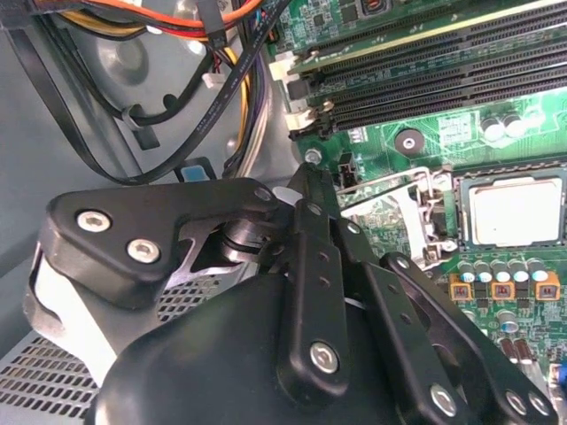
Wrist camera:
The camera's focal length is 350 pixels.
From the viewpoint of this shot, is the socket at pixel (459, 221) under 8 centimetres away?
no
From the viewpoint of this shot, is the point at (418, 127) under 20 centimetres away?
yes
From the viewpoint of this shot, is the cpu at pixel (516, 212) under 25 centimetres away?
yes
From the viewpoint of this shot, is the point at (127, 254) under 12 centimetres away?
yes
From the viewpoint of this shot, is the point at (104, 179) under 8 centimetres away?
no
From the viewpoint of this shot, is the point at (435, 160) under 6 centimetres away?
no
